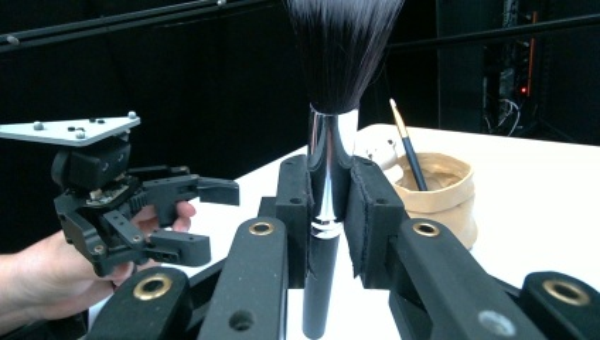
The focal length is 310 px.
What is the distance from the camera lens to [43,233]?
1058 millimetres

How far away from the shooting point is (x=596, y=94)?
1.268 metres

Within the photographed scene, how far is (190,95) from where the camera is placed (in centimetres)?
122.6

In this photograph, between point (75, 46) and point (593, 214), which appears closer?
point (593, 214)

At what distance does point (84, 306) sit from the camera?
0.273m

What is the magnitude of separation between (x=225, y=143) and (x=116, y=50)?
518 mm

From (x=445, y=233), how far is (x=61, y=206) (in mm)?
260

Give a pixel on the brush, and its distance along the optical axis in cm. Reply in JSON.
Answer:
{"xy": [326, 176], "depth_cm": 9.2}

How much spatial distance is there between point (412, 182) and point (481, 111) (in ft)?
4.706

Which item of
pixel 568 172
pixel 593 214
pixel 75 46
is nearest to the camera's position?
pixel 593 214

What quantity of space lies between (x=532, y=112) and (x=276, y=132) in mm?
1407

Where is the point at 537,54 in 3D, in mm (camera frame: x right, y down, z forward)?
(1239, -601, 1591)

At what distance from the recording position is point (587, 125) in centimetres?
134.1

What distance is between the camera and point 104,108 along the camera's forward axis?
42.63 inches

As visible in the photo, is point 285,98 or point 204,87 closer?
point 204,87

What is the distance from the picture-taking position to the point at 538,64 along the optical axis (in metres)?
1.602

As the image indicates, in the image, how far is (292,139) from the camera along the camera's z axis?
1.516 meters

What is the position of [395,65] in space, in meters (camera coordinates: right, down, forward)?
(0.463, -0.500, 1.478)
